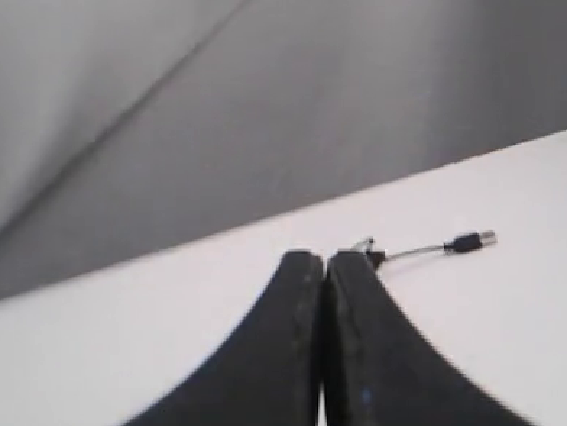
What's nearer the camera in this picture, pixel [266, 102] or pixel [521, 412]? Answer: Pixel [521, 412].
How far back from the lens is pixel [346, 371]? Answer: About 8.1 cm.
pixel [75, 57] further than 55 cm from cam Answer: Yep.
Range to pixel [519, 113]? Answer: About 116.7 cm.
